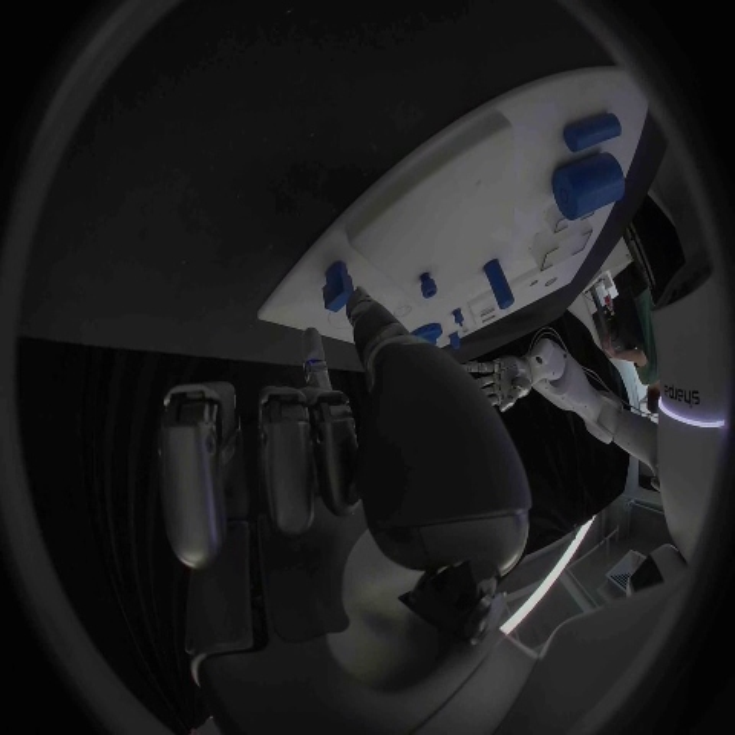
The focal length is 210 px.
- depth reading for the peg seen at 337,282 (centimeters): 14.1
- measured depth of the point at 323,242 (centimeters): 12.8
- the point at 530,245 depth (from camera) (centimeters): 17.0
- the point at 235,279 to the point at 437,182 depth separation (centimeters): 4.7
